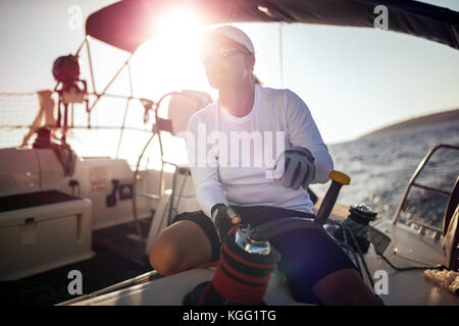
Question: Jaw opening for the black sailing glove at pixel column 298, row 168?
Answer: Best guess: 114mm.

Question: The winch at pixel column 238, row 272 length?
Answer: Probably 184mm.

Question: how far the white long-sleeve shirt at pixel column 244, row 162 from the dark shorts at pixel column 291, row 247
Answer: Around 372mm, point to point.

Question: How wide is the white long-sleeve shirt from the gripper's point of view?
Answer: I'd say 487mm.

